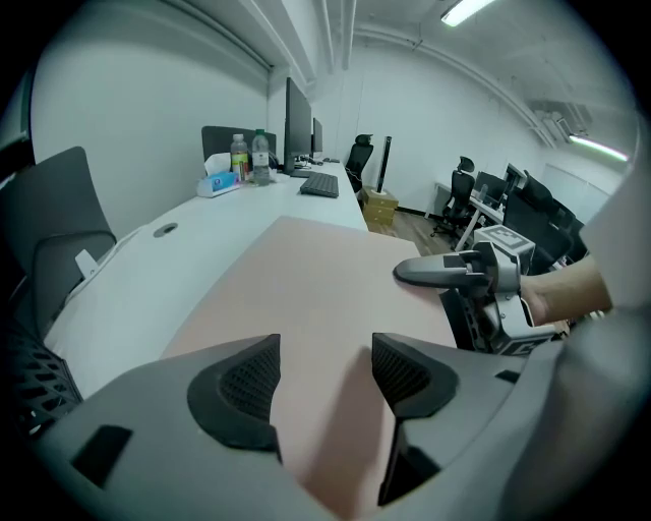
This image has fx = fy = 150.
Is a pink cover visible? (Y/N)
Y
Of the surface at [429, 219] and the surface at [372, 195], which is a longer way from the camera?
surface at [429, 219]
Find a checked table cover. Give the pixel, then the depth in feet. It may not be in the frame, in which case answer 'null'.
null
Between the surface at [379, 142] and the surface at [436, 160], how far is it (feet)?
3.4
